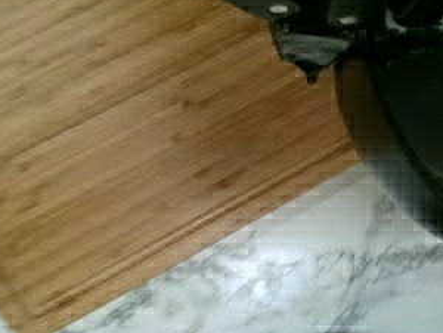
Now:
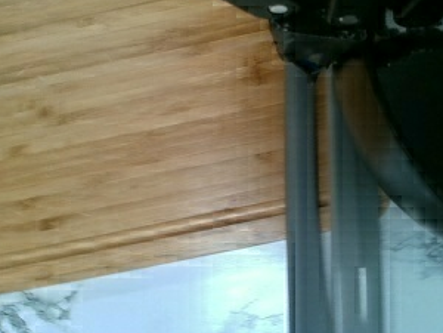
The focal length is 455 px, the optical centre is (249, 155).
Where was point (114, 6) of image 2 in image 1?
[208, 8]
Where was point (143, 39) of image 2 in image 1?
[242, 26]
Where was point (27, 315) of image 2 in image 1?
[223, 262]
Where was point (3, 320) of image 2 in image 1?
[206, 271]
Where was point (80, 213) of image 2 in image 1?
[245, 168]
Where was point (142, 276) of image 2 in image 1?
[303, 199]
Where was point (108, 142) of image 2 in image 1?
[246, 110]
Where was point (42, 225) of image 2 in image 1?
[220, 186]
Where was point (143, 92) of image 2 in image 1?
[258, 65]
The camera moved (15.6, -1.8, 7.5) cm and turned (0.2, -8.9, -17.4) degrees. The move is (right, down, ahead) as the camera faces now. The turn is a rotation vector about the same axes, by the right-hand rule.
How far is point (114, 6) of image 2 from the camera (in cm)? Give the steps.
Match in image 1: (208, 8)
Lens distortion: small
Without the rotation = (208, 8) rotated by (-0.2, 8.9, 17.4) degrees = (324, 14)
Shift in x = 324 - 114 = 210 px
Pixels from centre = 324 - 249 = 75 px
Depth = (focal length × move right - pixels from centre × move ahead) / shift = (455 × 15.6 - 75 × 7.5) / 210 = (7098 - 562.5) / 210 = 6535.5 / 210 = 31.1 cm
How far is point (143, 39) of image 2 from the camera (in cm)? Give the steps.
Match in image 1: (242, 26)
Lens distortion: small
Without the rotation = (242, 26) rotated by (-0.2, 8.9, 17.4) degrees = (351, 40)
Shift in x = 351 - 143 = 208 px
Pixels from centre = 351 - 249 = 102 px
Depth = (focal length × move right - pixels from centre × move ahead) / shift = (455 × 15.6 - 102 × 7.5) / 208 = (7098 - 765) / 208 = 6333 / 208 = 30.4 cm
